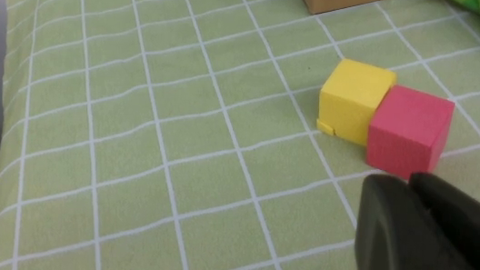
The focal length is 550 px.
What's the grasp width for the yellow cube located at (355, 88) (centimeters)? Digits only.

3.4

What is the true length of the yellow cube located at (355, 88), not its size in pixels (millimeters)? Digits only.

49

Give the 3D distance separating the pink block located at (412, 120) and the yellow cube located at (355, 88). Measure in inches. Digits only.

1.5

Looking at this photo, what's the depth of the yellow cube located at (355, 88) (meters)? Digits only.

0.338

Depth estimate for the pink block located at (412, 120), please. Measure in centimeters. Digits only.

31.1

